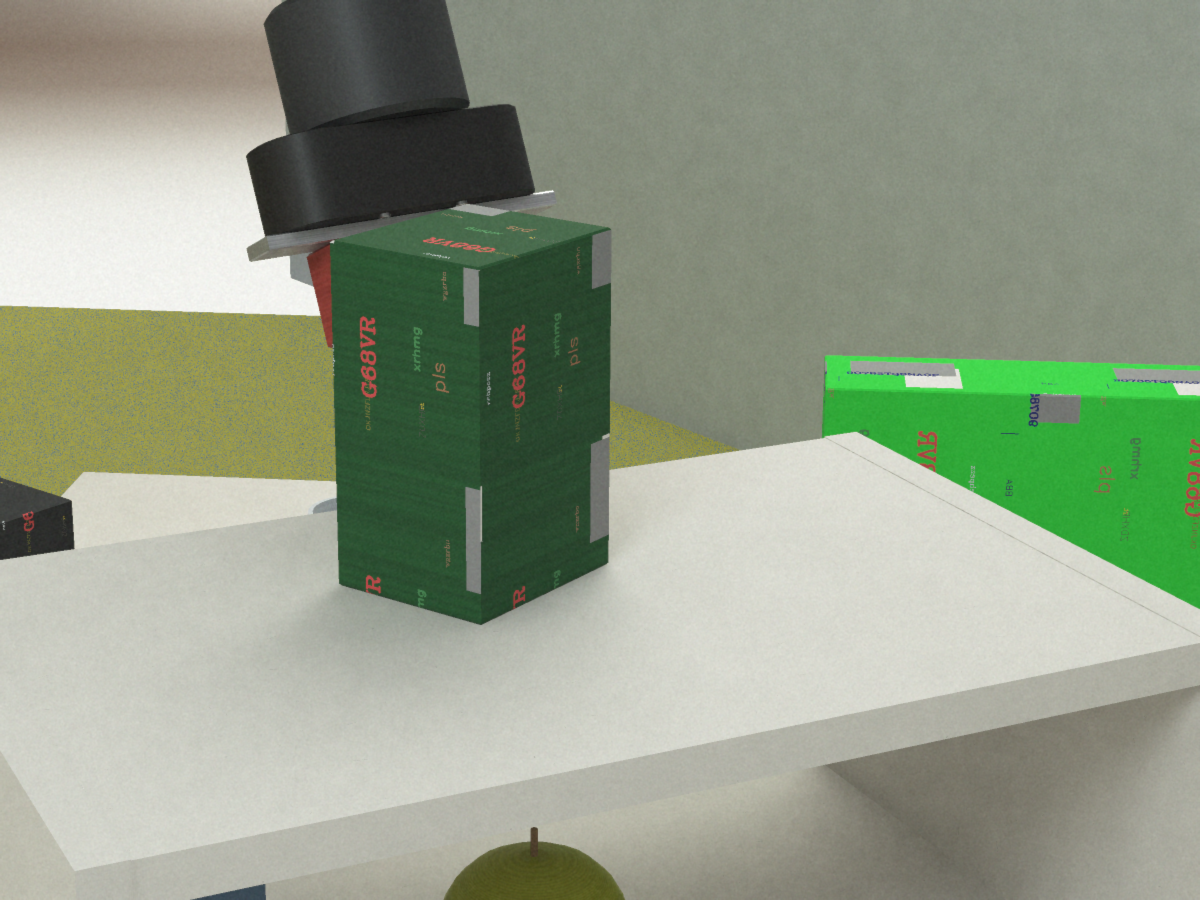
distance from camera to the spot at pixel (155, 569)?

I'd estimate 892 millimeters.

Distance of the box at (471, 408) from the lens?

Its depth is about 821 millimeters.

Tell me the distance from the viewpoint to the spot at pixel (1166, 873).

The spot at pixel (1166, 873) sits about 872 millimeters away.

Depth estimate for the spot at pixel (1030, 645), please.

The depth is 831 millimeters.

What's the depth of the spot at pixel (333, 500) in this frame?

1663 millimeters.

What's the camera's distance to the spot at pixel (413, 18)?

Somewhere near 961 millimeters.

